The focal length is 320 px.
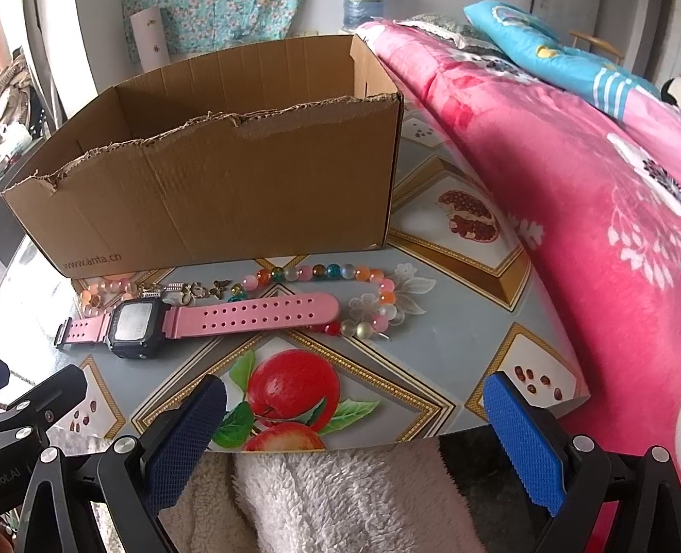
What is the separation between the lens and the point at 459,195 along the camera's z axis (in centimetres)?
25.2

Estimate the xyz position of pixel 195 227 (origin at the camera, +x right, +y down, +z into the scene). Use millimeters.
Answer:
(-84, -30, 171)

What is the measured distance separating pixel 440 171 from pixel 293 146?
17.6cm

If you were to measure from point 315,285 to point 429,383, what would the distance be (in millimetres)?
84

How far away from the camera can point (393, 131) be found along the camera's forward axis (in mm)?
143

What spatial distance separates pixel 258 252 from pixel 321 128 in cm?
9.0

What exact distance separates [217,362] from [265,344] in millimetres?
28

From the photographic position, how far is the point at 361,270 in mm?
190

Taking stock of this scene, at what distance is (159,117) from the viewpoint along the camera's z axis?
0.302m

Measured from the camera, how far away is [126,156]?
0.134 metres

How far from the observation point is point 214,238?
180 millimetres

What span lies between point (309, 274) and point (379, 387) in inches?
3.00

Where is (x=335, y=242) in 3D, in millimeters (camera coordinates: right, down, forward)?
(-3, -21, 198)

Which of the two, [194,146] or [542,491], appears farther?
[194,146]

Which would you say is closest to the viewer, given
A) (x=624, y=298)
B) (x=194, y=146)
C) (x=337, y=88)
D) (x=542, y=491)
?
(x=542, y=491)

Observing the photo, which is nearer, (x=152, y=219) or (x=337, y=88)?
(x=152, y=219)

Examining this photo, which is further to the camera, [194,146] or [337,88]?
[337,88]

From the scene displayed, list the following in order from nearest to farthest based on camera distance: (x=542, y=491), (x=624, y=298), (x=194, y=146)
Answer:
(x=542, y=491) → (x=194, y=146) → (x=624, y=298)

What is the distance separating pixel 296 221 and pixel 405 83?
0.550 metres

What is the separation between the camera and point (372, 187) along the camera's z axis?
6.63 inches

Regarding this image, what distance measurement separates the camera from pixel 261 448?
13.1cm

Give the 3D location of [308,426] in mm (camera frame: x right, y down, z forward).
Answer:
(-16, 69, 137)

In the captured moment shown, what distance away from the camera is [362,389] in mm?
149
